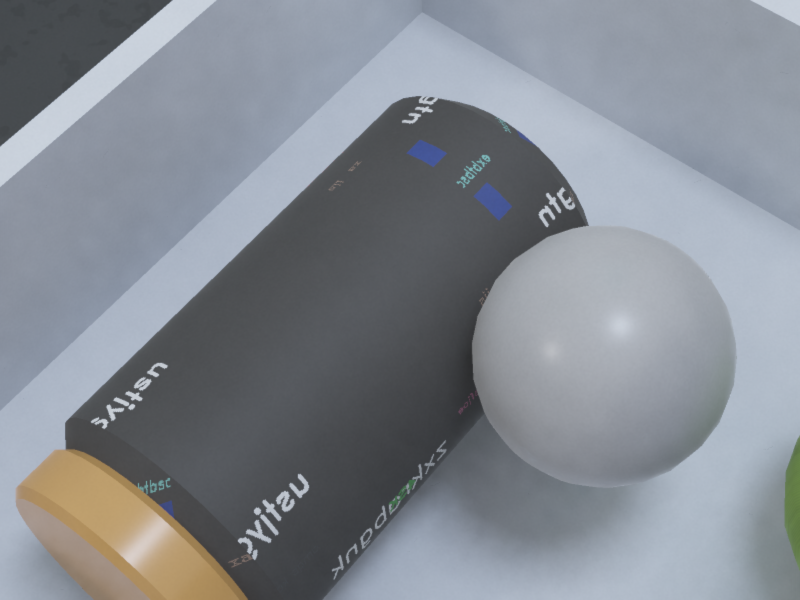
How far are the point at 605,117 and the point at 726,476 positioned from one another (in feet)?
0.39

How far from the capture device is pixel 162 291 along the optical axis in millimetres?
407

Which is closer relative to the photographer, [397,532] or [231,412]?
[231,412]

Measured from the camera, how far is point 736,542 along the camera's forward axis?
14.28 inches

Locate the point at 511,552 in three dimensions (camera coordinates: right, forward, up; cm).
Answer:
(2.7, 36.3, -6.2)

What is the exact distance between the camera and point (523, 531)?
1.201 feet

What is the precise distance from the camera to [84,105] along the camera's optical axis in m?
0.35

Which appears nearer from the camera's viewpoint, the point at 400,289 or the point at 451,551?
the point at 400,289

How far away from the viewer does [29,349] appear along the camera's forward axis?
38.4cm

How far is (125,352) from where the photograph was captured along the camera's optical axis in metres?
0.40

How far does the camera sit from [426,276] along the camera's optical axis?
328 mm

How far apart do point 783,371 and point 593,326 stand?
0.11 meters

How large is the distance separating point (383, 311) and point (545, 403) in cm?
4.5

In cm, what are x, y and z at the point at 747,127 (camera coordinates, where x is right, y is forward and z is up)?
(9.3, 39.6, 4.6)

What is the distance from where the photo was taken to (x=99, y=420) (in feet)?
1.03

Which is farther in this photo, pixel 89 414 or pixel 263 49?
pixel 263 49

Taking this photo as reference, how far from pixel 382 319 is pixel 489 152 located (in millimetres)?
50

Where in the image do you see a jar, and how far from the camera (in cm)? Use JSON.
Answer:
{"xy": [303, 374], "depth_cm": 31.4}
